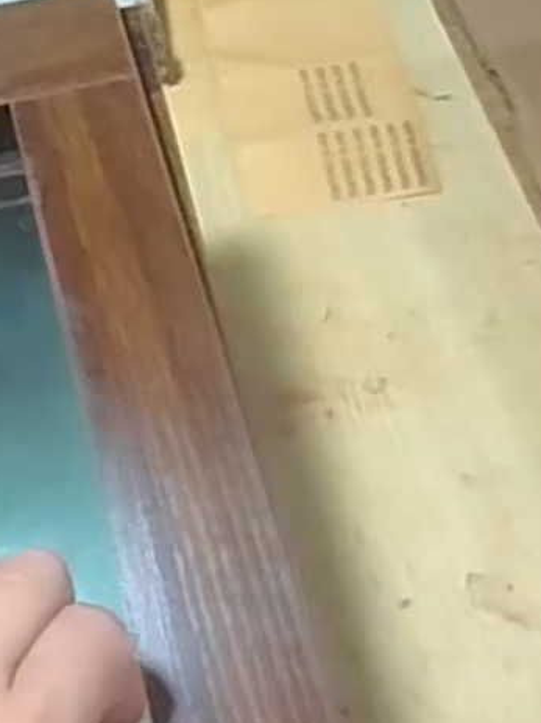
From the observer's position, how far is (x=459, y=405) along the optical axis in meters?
0.565

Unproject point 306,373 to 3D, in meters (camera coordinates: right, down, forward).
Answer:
(0.018, 0.005, 0.567)

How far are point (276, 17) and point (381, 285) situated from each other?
0.200m

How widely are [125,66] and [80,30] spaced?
2.7cm

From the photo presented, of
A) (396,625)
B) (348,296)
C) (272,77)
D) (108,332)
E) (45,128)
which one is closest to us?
(108,332)

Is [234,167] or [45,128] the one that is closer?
[45,128]

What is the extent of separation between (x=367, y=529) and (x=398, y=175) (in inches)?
8.13

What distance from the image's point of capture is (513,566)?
0.531 m

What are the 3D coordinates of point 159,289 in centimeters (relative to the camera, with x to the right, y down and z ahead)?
(-3.5, -2.3, 34.1)

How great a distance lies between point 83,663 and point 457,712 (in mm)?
300

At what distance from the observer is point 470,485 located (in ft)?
1.796

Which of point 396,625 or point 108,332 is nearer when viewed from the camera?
point 108,332

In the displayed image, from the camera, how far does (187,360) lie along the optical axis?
33.1cm

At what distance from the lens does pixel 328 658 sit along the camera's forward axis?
0.500 m

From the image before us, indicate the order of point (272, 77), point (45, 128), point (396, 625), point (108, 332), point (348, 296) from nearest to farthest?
1. point (108, 332)
2. point (45, 128)
3. point (396, 625)
4. point (348, 296)
5. point (272, 77)

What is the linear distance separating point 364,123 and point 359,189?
0.144 feet

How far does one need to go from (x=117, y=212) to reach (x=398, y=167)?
30.1 centimetres

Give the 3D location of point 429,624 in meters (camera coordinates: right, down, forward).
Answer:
(0.072, 0.119, 0.514)

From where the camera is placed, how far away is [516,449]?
0.558 metres

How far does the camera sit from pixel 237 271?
596 millimetres

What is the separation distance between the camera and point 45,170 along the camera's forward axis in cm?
35.8

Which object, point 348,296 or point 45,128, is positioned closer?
point 45,128

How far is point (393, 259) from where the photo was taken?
1.964ft
